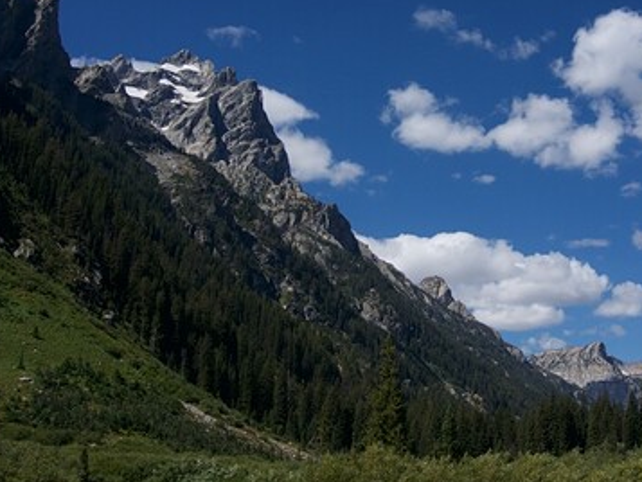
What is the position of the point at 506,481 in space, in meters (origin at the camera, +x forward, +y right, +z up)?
(36.99, 9.60, -12.22)

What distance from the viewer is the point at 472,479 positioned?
36.6 metres

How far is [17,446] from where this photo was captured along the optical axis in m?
57.4

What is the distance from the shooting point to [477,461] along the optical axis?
3957 centimetres

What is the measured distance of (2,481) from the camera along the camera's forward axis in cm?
4465

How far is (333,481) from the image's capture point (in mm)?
34006

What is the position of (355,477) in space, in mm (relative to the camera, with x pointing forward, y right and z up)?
(33916, 1741, -10679)

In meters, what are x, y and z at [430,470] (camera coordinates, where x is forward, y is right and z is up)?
(35.96, 5.54, -11.17)

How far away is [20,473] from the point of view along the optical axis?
4680 cm

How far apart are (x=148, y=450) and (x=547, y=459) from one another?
48.3 metres

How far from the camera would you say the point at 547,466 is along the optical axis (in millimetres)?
44694

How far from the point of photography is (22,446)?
59133 mm

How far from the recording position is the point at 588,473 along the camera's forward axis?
1703 inches
